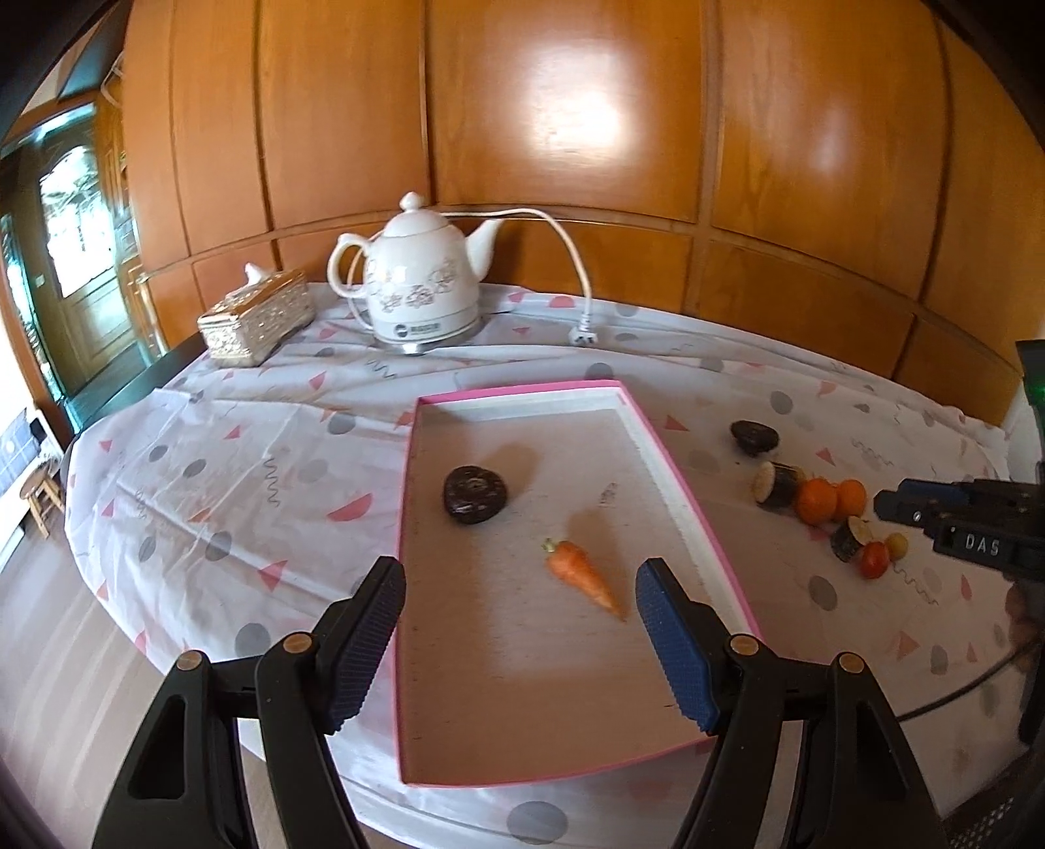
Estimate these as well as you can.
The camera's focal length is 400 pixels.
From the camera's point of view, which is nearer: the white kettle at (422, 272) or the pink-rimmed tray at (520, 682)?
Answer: pink-rimmed tray
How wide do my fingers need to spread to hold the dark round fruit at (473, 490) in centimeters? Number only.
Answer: 4.3
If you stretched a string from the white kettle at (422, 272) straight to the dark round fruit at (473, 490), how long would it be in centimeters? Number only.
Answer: 29.3
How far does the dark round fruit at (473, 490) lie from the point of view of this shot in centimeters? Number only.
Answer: 26.8
